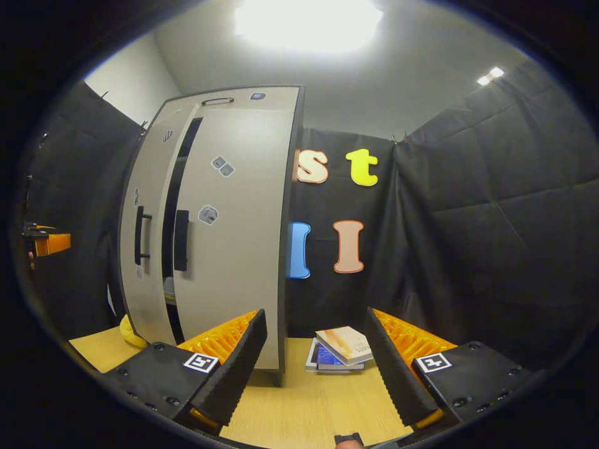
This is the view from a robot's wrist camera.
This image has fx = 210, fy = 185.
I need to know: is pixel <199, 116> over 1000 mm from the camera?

nope

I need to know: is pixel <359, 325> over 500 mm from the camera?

yep

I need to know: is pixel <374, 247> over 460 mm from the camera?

yep

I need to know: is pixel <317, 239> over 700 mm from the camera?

yep

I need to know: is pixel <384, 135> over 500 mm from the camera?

yep

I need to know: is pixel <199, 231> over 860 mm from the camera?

nope

